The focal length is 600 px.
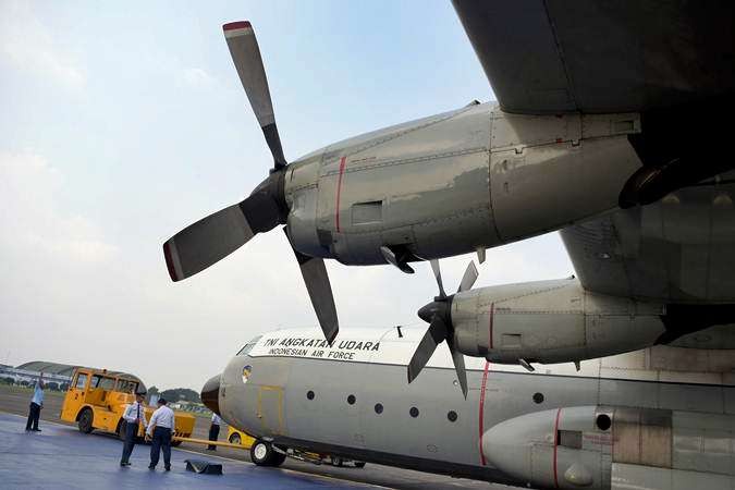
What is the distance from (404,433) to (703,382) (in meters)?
6.10

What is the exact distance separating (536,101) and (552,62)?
51 centimetres

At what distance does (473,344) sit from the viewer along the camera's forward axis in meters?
10.9

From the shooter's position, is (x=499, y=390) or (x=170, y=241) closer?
(x=170, y=241)

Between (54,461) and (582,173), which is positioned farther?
(54,461)

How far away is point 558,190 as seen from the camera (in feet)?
16.6

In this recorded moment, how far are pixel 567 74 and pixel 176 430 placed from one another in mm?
19960

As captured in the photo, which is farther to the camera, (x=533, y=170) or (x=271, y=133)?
(x=271, y=133)

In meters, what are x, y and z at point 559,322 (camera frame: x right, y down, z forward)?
(3.32, 1.35, 10.37)

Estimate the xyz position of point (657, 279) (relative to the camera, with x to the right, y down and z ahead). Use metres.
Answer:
(4.24, 0.50, 8.75)

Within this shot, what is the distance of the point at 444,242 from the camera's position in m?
5.53

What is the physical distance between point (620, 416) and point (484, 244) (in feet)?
21.5

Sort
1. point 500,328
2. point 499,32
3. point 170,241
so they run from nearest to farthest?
point 499,32, point 170,241, point 500,328

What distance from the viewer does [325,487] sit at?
535 inches

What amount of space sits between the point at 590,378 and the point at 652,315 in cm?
280

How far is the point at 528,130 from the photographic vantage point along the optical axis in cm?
527

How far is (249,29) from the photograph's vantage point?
7.44 m

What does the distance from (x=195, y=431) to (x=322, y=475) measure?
25.1 meters

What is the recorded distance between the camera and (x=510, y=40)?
4.49 m

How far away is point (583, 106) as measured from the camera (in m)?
4.98

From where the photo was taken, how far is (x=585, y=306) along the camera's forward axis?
10211 millimetres

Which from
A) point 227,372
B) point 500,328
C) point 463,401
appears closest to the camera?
point 500,328

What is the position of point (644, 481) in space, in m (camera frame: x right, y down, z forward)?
(4.40, 3.77, 9.51)
